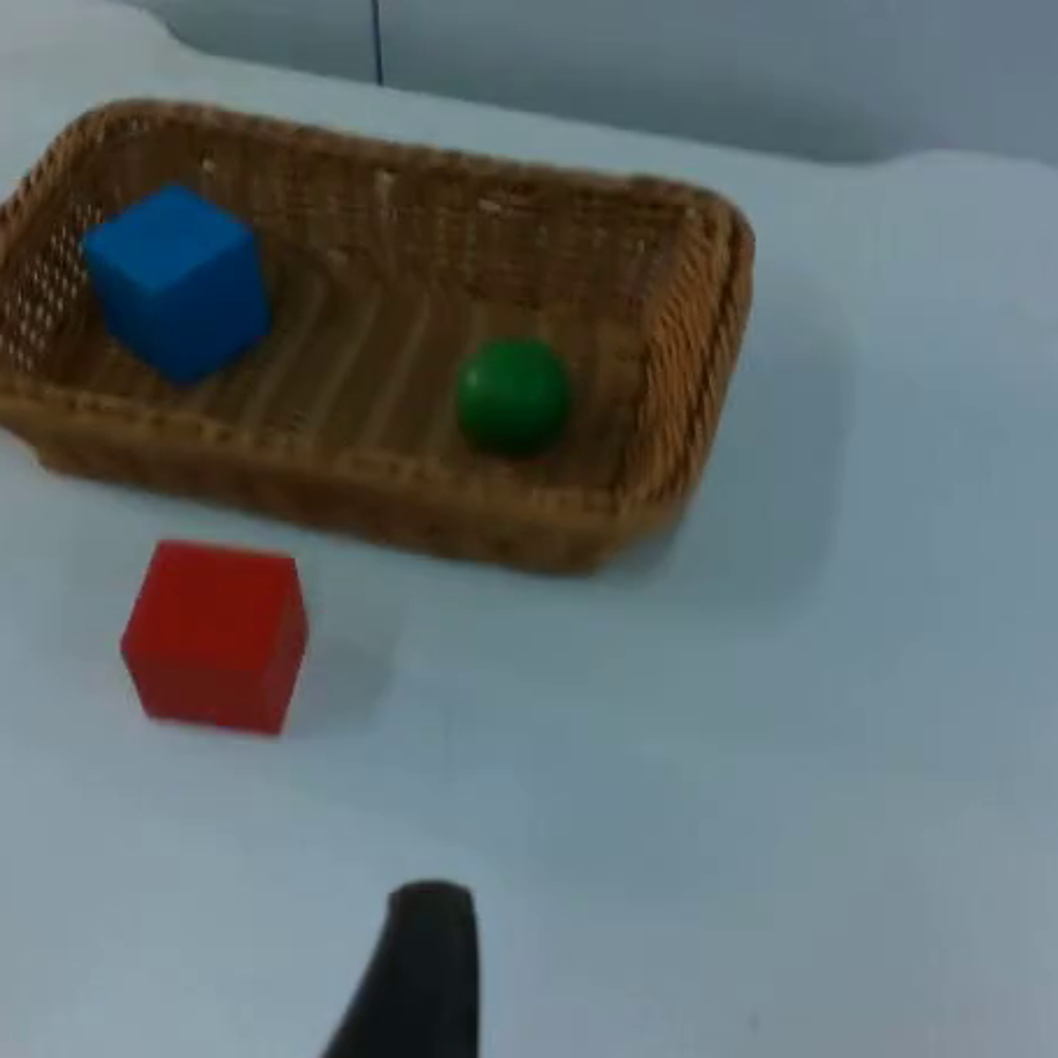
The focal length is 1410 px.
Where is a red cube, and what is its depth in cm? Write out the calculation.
Location: (219, 626)
Opposite edges: (202, 721), (227, 549)
Apparent size = √((227 - 202)² + (721 - 549)²) = 174 px
Real size ≈ 6.1 cm
Distance from the camera = focal length · real size / apparent size = 1410 · 6.1 / 174 = 49.4 cm
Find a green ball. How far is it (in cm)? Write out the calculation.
Location: (512, 396)
Opposite edges: (456, 397), (570, 397)
Apparent size = 570 - 456 = 114 px
Real size ≈ 4.3 cm
Distance from the camera = focal length · real size / apparent size = 1410 · 4.3 / 114 = 53.2 cm
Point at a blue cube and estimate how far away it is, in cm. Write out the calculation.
Location: (177, 273)
Opposite edges: (137, 203), (225, 362)
Apparent size = √((225 - 137)² + (362 - 203)²) = 182 px
Real size ≈ 7.1 cm
Distance from the camera = focal length · real size / apparent size = 1410 · 7.1 / 182 = 55.0 cm
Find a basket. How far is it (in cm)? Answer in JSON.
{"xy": [405, 254], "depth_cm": 61.6}
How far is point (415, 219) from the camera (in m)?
0.606
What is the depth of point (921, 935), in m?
0.450
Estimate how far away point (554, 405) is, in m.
0.528
